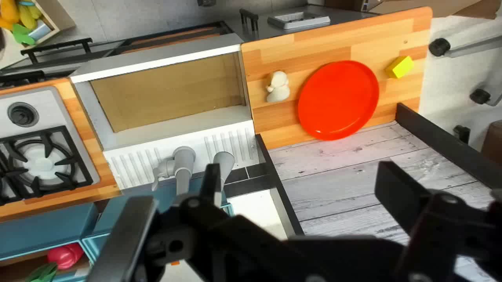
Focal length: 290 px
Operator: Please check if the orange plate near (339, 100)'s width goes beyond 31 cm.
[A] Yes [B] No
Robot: B
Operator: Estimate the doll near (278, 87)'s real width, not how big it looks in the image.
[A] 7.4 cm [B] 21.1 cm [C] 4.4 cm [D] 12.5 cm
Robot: C
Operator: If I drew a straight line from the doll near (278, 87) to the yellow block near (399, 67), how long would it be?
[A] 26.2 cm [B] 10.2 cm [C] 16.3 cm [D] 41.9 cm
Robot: A
